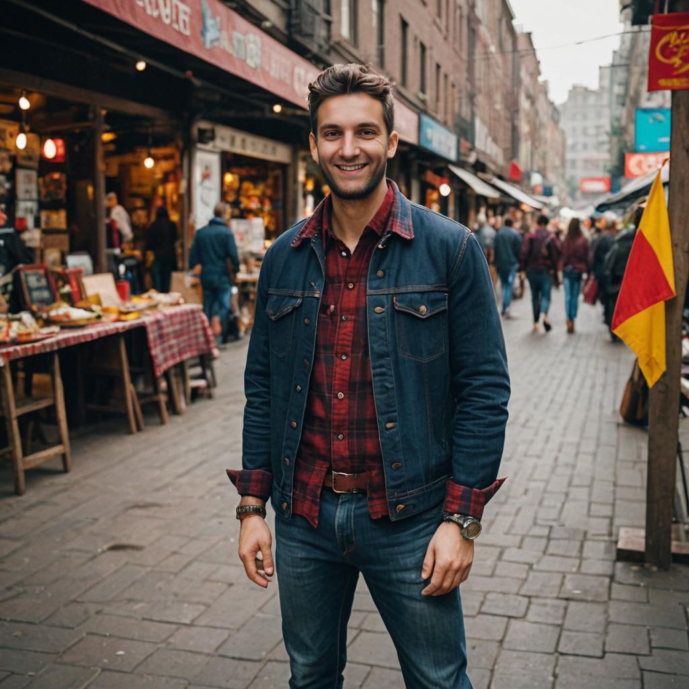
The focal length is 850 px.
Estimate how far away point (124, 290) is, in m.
8.734
